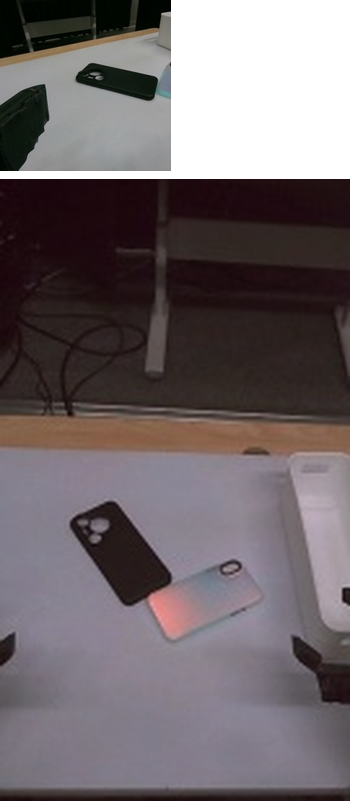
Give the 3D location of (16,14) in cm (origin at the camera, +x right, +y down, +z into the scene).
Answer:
(-66.6, -70.7, 164.2)

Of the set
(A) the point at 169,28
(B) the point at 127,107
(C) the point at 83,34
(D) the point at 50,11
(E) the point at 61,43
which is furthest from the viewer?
(C) the point at 83,34

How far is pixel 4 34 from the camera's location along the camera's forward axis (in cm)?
154.0

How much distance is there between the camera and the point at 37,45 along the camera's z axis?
2.124 m

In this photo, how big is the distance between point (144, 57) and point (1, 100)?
345mm

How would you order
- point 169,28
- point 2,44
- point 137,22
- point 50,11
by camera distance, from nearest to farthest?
point 169,28 < point 137,22 < point 2,44 < point 50,11

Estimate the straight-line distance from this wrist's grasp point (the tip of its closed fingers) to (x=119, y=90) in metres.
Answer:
0.184

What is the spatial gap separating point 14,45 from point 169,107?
192.9 cm

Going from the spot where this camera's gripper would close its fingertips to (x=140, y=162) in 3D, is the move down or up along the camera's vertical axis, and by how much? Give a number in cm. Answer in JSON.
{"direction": "down", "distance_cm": 8.8}

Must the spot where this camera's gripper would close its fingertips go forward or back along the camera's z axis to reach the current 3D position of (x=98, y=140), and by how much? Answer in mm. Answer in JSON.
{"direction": "forward", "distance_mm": 103}

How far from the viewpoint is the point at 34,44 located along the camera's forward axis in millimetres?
2142

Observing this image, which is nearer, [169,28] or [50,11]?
[169,28]

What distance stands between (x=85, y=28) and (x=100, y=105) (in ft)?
5.821

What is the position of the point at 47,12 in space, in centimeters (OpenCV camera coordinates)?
(-41.6, -81.7, 181.0)

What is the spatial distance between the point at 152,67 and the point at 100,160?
0.879ft

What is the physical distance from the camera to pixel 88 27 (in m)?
1.897

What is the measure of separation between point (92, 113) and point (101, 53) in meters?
0.237

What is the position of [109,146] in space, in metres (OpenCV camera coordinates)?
(0.032, 0.082, 0.204)

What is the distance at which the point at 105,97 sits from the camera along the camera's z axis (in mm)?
286

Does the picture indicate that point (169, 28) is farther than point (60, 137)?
Yes

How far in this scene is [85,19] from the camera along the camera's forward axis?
1.820 metres

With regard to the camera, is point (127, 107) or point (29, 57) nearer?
point (127, 107)

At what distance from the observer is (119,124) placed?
23.3 centimetres

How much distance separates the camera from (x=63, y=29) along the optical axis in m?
1.782

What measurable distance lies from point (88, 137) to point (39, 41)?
6.901 feet

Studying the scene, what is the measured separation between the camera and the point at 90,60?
1.341 ft

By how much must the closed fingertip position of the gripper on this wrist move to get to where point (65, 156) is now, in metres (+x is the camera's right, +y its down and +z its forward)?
(-0.052, 0.082, 0.088)
